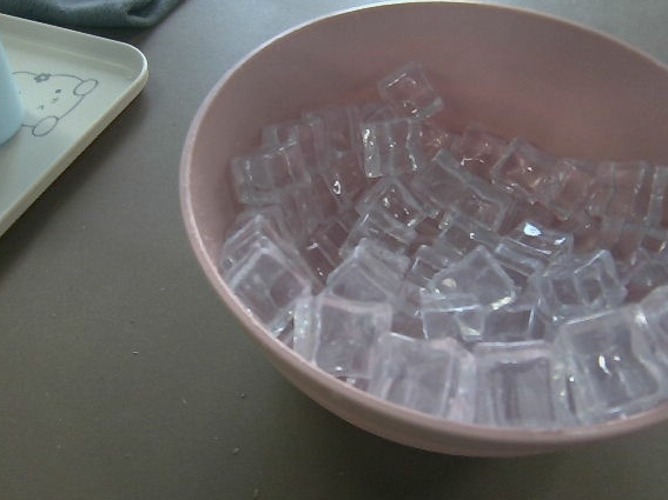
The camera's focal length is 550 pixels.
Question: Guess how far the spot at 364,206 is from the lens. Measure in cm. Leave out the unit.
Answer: 25.0

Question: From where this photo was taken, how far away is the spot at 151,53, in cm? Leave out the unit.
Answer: 39.0

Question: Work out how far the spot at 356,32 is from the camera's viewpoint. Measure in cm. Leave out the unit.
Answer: 24.4

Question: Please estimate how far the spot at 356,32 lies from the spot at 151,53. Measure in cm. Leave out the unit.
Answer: 20.6

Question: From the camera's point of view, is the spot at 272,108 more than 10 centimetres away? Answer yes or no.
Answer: Yes

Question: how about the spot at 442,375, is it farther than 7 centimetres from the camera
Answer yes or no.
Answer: Yes

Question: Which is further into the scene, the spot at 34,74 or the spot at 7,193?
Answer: spot at 34,74

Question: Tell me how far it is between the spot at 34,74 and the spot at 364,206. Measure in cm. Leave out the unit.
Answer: 26.8

